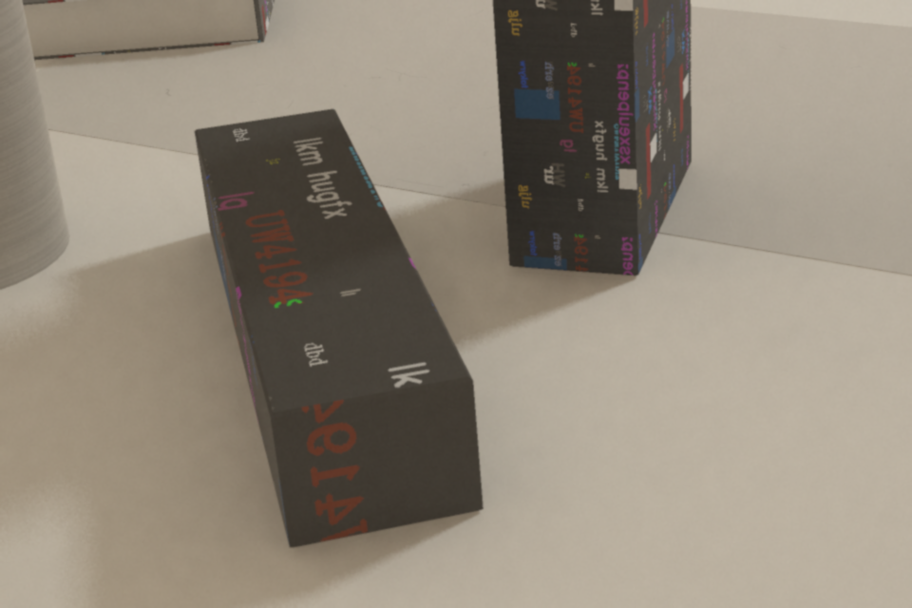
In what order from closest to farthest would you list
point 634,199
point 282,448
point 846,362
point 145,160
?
point 282,448 → point 846,362 → point 634,199 → point 145,160

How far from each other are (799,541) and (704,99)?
0.913 feet

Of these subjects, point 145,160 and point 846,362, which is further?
point 145,160

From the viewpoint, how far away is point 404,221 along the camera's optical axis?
52.1 cm

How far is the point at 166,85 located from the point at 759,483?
0.367 meters

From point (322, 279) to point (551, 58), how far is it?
9.8 cm

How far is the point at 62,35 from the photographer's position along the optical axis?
27.49 inches

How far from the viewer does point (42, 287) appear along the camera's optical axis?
1.630 ft

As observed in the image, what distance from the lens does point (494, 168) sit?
1.819 ft

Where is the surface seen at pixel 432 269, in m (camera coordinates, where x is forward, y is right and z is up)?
(0.488, -0.007, 0.011)

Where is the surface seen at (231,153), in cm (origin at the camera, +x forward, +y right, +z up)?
(48.7, -6.8, 4.6)

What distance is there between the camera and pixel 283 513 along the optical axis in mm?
364

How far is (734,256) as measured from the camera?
1.577 ft

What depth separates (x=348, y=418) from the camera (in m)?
0.353

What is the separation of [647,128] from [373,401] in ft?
0.509

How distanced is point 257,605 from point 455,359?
7.0cm

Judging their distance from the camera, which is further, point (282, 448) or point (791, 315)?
point (791, 315)

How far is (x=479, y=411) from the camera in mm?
412

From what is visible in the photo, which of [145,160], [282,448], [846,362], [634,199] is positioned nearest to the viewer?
[282,448]

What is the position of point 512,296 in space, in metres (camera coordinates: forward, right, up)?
(0.468, 0.017, 0.002)

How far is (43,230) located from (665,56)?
202mm

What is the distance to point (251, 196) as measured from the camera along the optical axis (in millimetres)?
456

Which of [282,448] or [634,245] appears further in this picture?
[634,245]
